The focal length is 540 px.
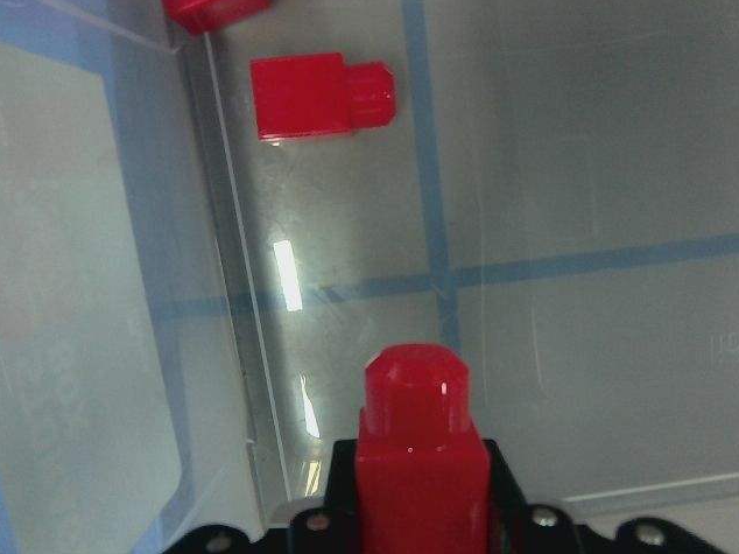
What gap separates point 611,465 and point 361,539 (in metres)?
0.204

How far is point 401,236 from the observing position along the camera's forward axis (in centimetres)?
26.0

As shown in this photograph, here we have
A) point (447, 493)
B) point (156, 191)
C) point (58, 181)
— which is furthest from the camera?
point (156, 191)

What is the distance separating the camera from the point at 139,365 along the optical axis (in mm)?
185

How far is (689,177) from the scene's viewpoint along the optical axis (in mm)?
255

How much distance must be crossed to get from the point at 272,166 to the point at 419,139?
70mm

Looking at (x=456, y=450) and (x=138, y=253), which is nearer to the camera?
(x=456, y=450)

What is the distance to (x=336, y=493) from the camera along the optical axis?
0.127m

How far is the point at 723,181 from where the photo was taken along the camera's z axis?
0.255 meters

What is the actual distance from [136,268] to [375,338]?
0.392 ft

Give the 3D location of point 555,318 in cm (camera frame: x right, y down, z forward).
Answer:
(9.2, 2.1, 26.7)

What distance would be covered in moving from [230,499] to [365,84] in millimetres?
196

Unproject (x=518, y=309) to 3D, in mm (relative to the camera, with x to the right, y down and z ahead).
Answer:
(73, 16, 266)

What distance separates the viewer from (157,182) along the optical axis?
0.703 ft

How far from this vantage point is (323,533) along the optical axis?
0.358 feet

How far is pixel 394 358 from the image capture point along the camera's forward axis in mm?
133

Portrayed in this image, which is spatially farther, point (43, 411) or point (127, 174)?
point (127, 174)

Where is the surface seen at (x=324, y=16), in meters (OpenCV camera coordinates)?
(-0.020, -0.117, 0.243)

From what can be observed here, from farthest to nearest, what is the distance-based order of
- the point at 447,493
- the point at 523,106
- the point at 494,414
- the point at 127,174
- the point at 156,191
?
the point at 494,414, the point at 523,106, the point at 156,191, the point at 127,174, the point at 447,493

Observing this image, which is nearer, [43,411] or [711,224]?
[43,411]

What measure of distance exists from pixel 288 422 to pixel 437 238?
0.390 ft

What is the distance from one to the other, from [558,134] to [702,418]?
162mm

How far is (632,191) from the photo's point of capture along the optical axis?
25.7 centimetres
